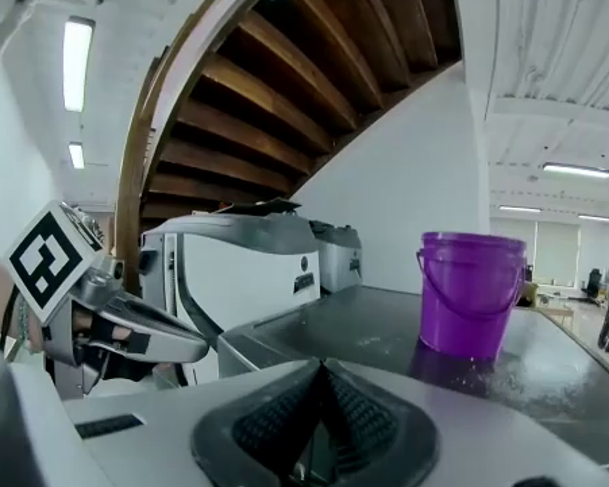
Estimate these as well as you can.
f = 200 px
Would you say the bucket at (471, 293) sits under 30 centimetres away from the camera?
Yes.
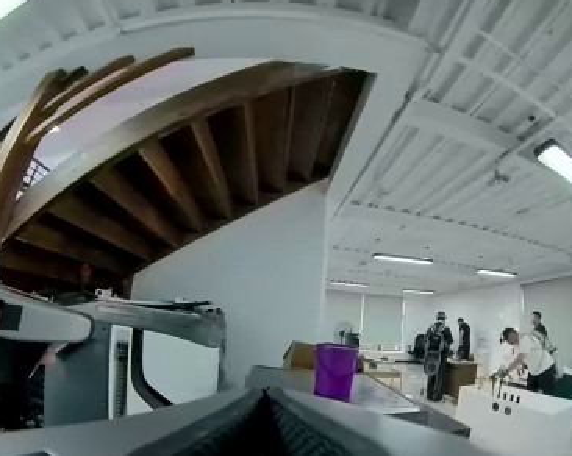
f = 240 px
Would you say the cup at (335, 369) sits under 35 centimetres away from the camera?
No.
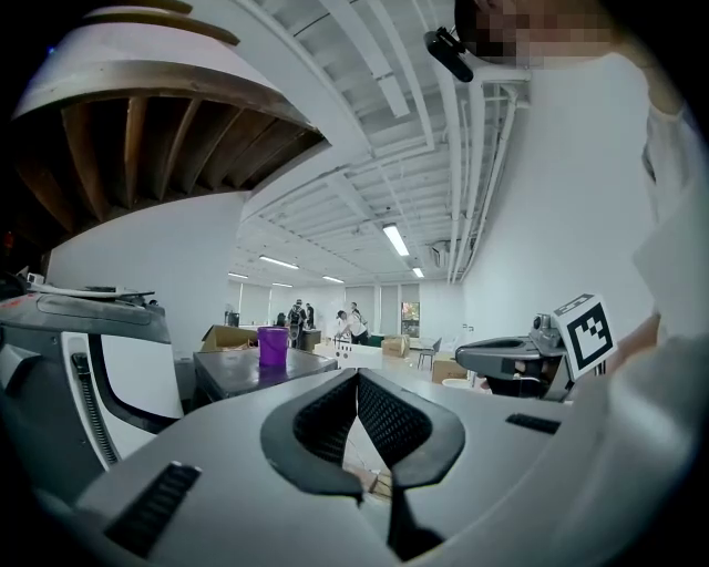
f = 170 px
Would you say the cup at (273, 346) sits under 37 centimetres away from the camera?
No.
